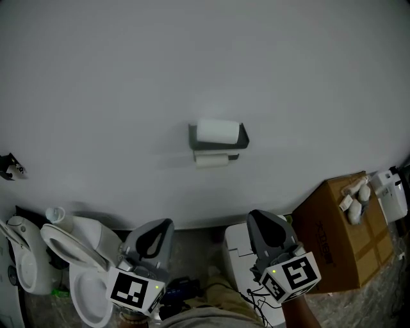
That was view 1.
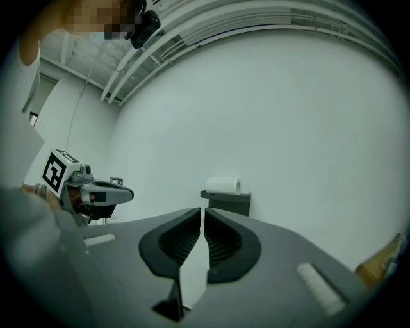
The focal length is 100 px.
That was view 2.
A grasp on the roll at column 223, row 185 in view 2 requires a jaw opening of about 4.8 cm.
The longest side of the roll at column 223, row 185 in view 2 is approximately 11.1 cm.
